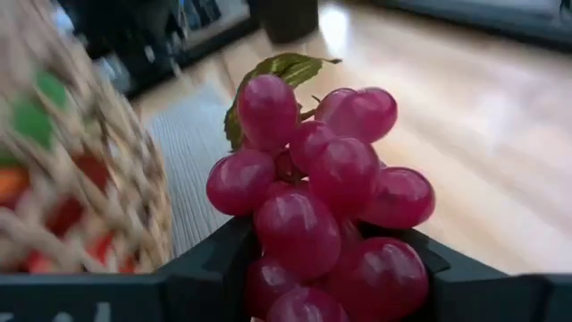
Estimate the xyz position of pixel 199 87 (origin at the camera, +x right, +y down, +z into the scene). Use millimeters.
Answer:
(-133, -117, 450)

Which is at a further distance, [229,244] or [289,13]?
[289,13]

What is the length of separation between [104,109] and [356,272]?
0.483ft

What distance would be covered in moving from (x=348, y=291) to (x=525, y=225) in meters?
0.151

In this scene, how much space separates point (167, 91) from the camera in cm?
47.9

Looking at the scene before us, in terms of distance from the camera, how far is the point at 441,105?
0.815 feet

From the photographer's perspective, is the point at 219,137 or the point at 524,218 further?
the point at 219,137

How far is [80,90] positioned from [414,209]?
149mm

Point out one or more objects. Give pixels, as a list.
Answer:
- green leaf [278, 72]

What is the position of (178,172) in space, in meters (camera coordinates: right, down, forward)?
(-0.112, 0.010, 0.304)

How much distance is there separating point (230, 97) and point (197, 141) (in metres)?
0.090

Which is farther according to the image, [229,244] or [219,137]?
[219,137]

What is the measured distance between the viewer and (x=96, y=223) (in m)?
0.119

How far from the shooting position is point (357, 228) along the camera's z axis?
8.3 cm

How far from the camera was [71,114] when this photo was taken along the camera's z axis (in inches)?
4.80

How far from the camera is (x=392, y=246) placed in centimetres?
6.6

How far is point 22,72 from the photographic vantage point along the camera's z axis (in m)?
0.105

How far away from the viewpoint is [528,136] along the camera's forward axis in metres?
0.199
